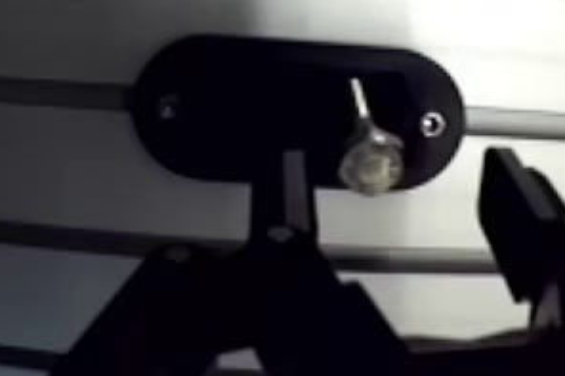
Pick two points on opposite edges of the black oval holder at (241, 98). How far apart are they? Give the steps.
True span ≈ 10.5 cm
Opposite edges: (130, 103), (465, 124)
Apparent span = √((465 - 130)² + (124 - 103)²) = 336 px
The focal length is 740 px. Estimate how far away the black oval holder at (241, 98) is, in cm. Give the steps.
Distance from the camera = focal length · true span / apparent span = 740 · 10.5 / 336 = 23.1 cm
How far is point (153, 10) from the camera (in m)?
0.228
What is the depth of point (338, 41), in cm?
23.1
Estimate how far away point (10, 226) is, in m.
0.244
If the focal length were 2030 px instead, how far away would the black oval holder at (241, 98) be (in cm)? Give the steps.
Distance from the camera = focal length · true span / apparent span = 2030 · 10.5 / 336 = 63.4 cm
